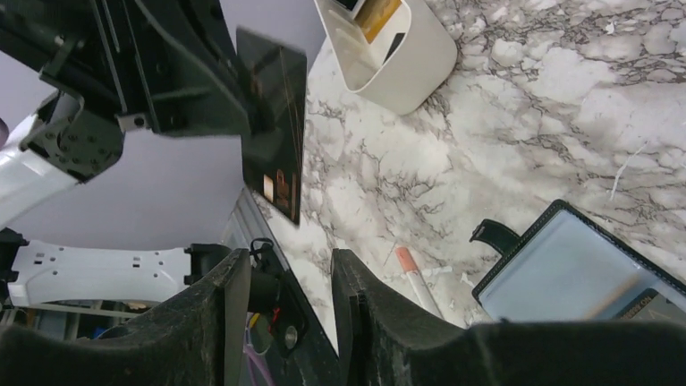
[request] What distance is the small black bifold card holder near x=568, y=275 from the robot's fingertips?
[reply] About 217 mm
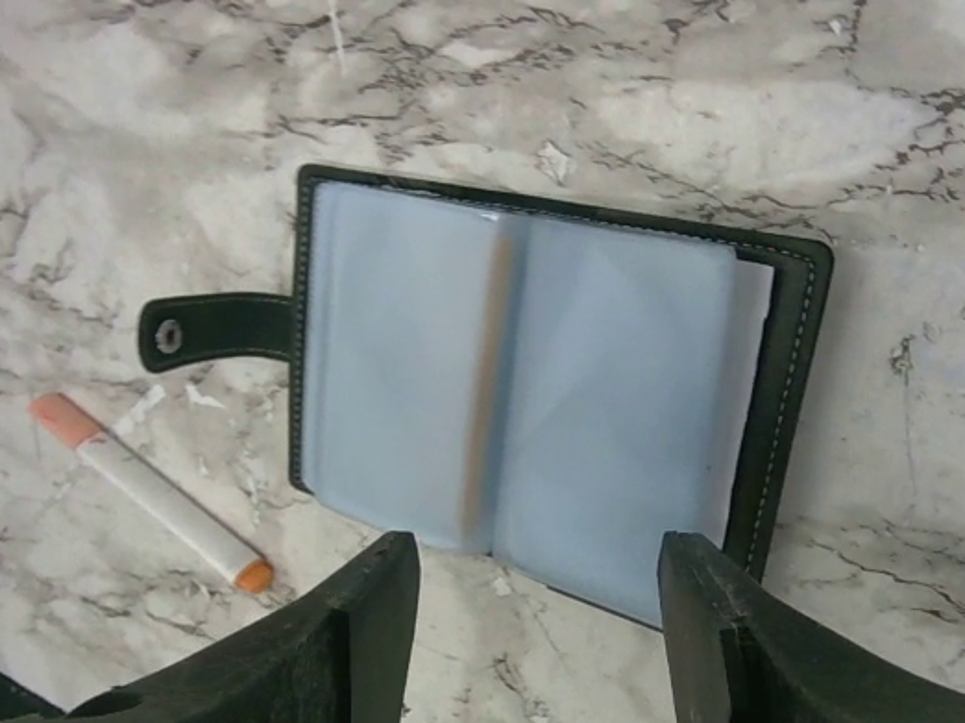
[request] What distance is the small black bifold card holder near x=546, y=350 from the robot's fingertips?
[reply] About 68 mm
